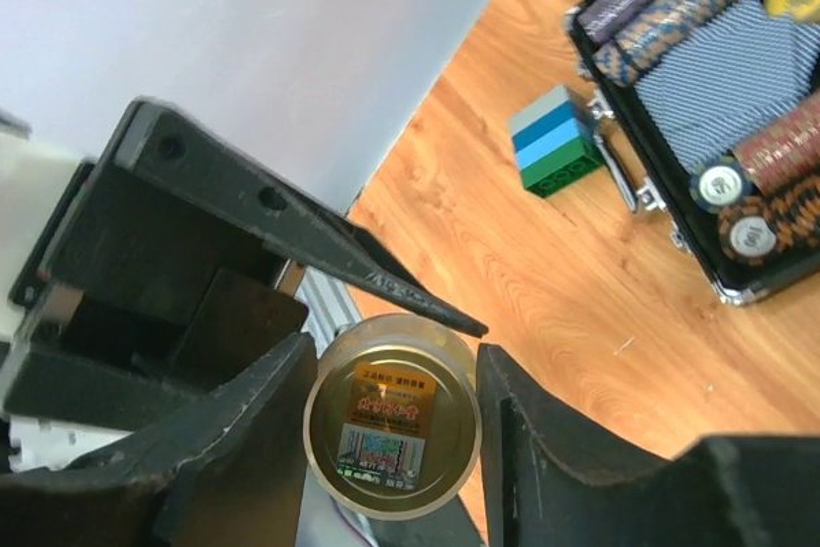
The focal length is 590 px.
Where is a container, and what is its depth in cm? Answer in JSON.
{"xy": [390, 413], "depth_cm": 13.0}
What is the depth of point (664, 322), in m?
0.441
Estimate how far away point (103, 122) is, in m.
0.618
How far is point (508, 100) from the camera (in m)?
0.599
